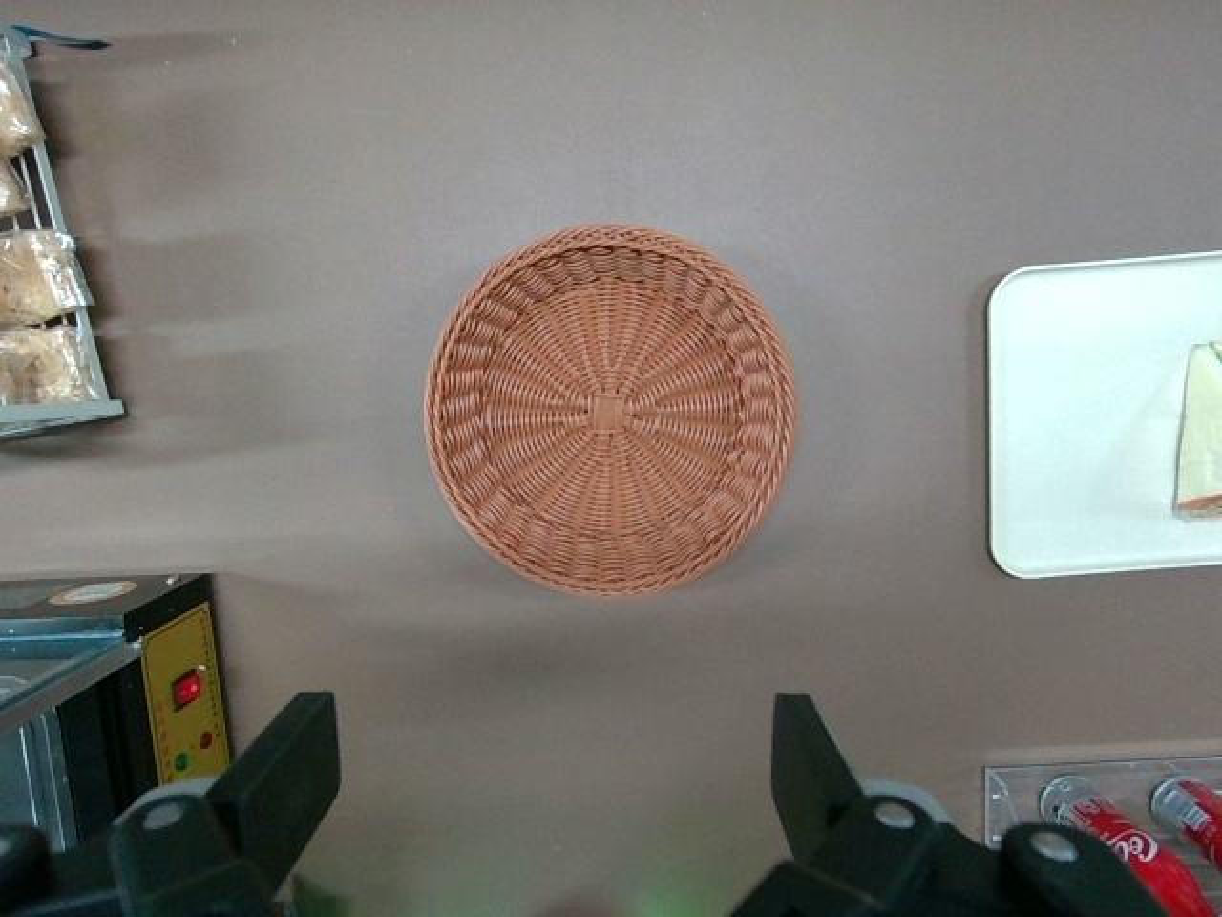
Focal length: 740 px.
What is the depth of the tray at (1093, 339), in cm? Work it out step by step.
Actual size ≈ 26.5 cm
Edge pixels: (1104, 262), (1108, 571)
Size in pixels = √((1108 − 1104)² + (571 − 262)²) = 309 px
Depth = focal length × actual size / size in pixels = 740 × 26.5 / 309 = 63.5 cm
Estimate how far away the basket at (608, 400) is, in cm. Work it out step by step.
Actual size ≈ 29.1 cm
Edge pixels: (611, 226), (611, 595)
Size in pixels = 595 − 226 = 369 px
Depth = focal length × actual size / size in pixels = 740 × 29.1 / 369 = 58.4 cm
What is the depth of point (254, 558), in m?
0.665
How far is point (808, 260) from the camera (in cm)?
61.8
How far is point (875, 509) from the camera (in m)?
0.645
